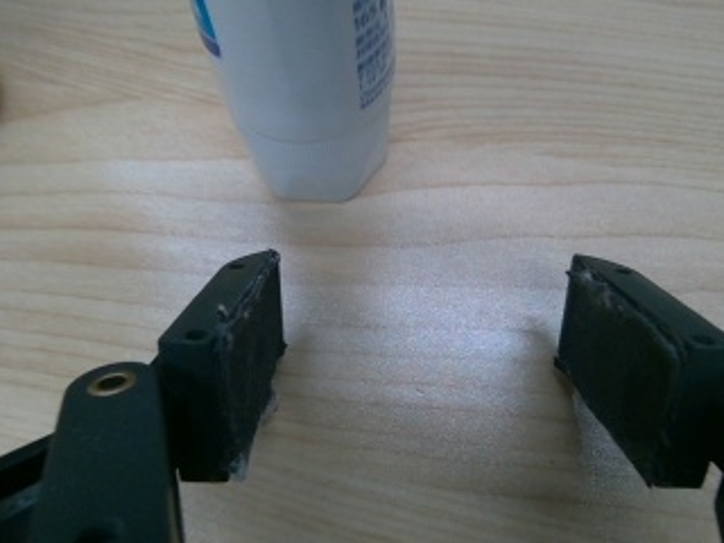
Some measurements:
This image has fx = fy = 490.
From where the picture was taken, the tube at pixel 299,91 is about 9.0 centimeters away.
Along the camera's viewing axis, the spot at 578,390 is 9.5 centimeters out.
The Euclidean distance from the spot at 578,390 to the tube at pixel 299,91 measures 7.8 centimeters.
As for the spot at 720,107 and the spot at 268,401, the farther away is the spot at 720,107.
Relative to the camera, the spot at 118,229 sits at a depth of 12.4 centimeters.
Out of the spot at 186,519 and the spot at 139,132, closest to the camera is the spot at 186,519.
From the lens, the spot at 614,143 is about 13.2 centimeters away.
